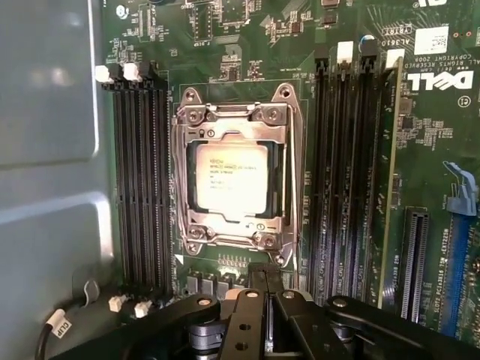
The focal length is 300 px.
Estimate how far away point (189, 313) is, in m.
0.10
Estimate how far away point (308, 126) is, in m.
0.15
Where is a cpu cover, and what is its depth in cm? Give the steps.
Location: (181, 180)
Edge pixels: (175, 183), (302, 183)
Apparent span = 302 - 175 = 127 px
Physical span: about 7.6 cm
Depth = focal length * physical span / apparent span = 300 * 7.6 / 127 = 18.0 cm
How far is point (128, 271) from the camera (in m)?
0.20
